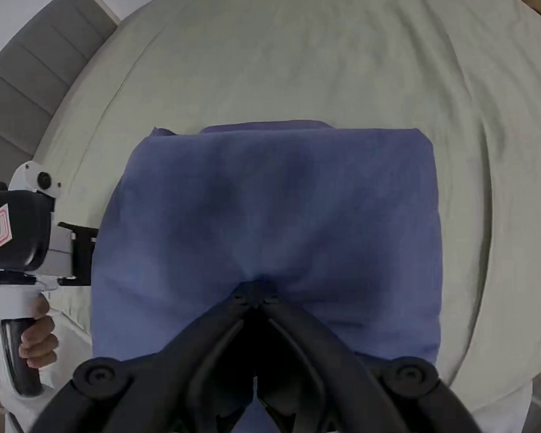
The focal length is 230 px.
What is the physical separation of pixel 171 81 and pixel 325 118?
208 millimetres

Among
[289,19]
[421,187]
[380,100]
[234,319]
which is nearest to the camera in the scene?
[234,319]

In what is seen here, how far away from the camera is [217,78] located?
203mm

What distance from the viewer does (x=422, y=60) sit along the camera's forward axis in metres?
0.139

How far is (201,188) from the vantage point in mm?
126

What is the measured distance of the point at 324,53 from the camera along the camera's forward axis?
17.1cm

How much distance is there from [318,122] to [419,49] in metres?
0.138

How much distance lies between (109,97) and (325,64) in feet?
1.191

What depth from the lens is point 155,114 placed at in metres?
0.218

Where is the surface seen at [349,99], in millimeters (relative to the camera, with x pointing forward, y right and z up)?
(150, 62, 87)

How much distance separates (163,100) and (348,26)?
9.04 inches

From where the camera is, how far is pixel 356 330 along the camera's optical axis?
104mm

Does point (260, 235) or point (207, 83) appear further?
point (207, 83)

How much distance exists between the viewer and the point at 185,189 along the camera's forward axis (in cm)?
12.7

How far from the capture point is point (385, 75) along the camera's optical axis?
0.479 feet

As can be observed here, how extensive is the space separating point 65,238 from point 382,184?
0.226m

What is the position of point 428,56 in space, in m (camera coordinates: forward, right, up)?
(0.137, 0.150, 0.139)

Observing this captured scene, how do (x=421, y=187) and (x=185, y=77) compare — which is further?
(x=185, y=77)

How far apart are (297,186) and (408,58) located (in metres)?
0.166

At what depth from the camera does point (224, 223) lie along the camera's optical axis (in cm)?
12.6

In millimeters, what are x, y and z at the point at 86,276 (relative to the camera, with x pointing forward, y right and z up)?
(143, -151, -55)

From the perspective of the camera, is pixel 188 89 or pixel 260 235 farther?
pixel 188 89

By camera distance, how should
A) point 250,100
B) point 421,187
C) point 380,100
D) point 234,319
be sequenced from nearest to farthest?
point 234,319
point 421,187
point 380,100
point 250,100
